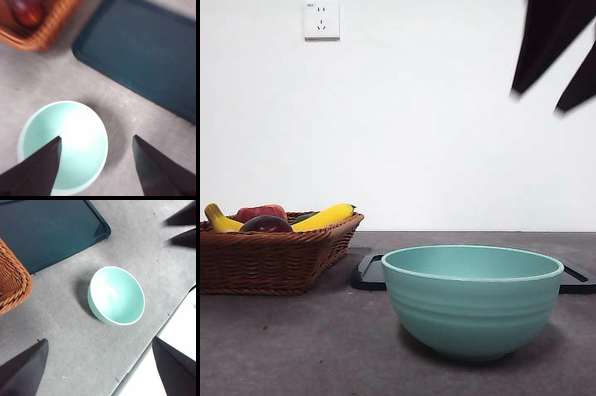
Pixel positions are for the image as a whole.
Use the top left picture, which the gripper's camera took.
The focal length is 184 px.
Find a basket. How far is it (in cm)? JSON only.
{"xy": [40, 37], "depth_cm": 28.7}
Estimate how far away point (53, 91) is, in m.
0.328
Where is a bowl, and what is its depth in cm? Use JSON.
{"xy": [65, 142], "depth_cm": 29.7}
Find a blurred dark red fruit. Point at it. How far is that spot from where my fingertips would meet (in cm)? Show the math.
Where the fingertips would meet: at (98, 141), depth ≈ 12.3 cm
Blurred dark red fruit: at (27, 11), depth ≈ 31.6 cm
Ahead = object depth − fingertip depth = 31.6 − 12.3 = 19.3 cm
Right of the fingertips ≈ -11.8 cm
Down from the fingertips ≈ -17.6 cm
Total distance = √(ahead² + right² + down²) = √(19.3² + (-11.8)² + (-17.6)²) = 28.7 cm
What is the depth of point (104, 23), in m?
0.347
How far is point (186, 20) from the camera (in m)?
0.321
